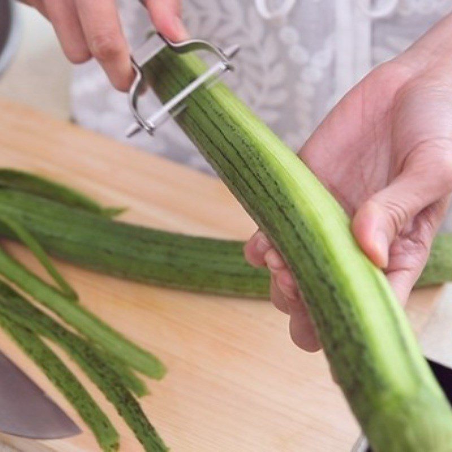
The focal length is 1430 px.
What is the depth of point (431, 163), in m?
0.586
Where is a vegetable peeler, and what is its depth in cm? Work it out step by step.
Location: (179, 99)
Edges: (126, 131), (238, 46)
Apparent size = √((238 − 126)² + (131 − 46)²) = 141 px
Physical size ≈ 6.8 cm
Distance from the camera = focal length × physical size ÷ apparent size = 1430 × 6.8 ÷ 141 = 69.0 cm
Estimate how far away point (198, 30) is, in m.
0.827
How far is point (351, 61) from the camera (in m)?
0.802
